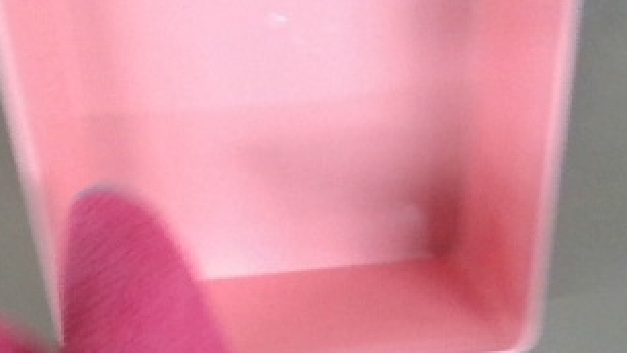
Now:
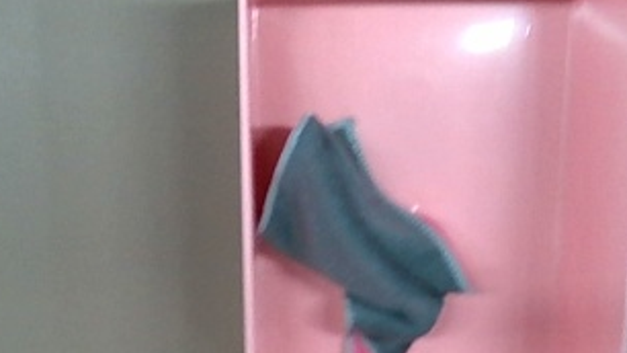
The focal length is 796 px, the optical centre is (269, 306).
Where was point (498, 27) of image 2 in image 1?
out of view
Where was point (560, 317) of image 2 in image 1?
[474, 152]
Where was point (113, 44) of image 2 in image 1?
out of view
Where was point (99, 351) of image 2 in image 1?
out of view
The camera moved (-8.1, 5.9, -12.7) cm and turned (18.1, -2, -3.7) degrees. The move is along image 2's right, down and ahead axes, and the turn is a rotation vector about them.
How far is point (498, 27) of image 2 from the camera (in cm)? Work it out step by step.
In image 1: out of view, so can't triangulate
Depth by eye ≈ 55.6 cm
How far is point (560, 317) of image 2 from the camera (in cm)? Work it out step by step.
In image 1: (474, 152)
Lens distortion: small
With the camera's turn undone = (474, 152) rotated by (-18.1, 2, 3.7) degrees = (504, 420)
Shift in y = 420 − 317 = 103 px
Pixels from centre = 420 − 306 = 114 px
Depth = (focal length × move down − pixels from centre × move ahead) ÷ shift = (796 × 5.9 − 114 × (-12.7)) ÷ 103 = (4696.4 − (-1447.8)) ÷ 103 = 6144.2 ÷ 103 = 59.7 cm
